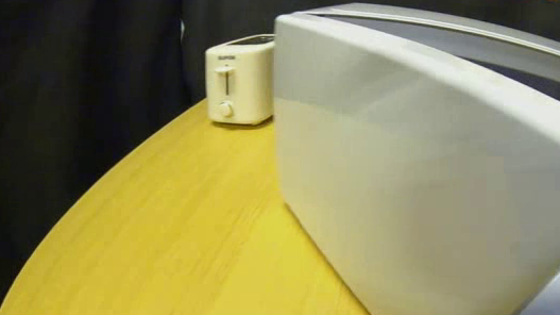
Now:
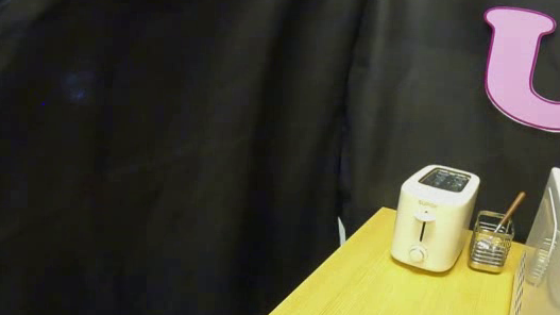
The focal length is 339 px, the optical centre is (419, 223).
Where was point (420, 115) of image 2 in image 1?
out of view
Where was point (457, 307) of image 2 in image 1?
[262, 153]
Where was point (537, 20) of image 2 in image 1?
out of view
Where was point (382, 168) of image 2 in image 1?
hidden
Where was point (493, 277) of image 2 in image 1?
hidden
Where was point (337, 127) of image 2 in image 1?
[175, 27]
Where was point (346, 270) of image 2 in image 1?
[168, 142]
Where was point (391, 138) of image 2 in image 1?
[223, 24]
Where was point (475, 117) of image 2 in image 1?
out of view
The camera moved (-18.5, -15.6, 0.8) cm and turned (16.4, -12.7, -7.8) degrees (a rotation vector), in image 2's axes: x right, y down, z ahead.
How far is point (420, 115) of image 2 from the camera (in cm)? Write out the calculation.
In image 1: out of view, so can't triangulate
Depth by eye ≈ 76.8 cm
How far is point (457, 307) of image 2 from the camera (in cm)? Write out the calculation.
In image 1: (262, 153)
Lens distortion: too large to triangulate
Depth by eye ≈ 53.9 cm
